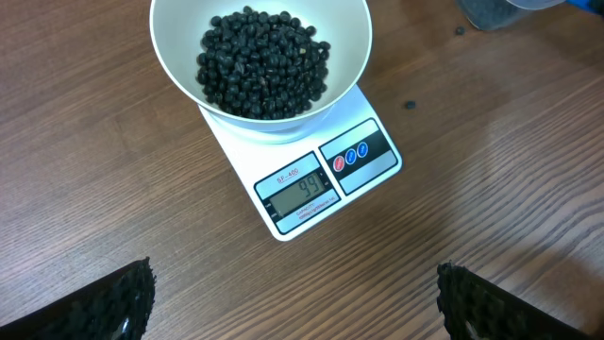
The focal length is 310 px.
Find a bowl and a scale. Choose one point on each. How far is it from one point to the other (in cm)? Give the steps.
Bowl: pixel (341, 18), depth ≈ 27.3 cm
Scale: pixel (309, 166), depth ≈ 29.6 cm
Gap in the image plane ≈ 13.5 cm
Depth gap = 29.6 − 27.3 = 2.3 cm
Straight-line distance = √(gap in the image plane² + depth gap²) = √(13.5² + 2.3²) = 13.7 cm
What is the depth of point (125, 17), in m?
0.33
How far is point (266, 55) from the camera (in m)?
0.27
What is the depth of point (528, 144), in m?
0.36
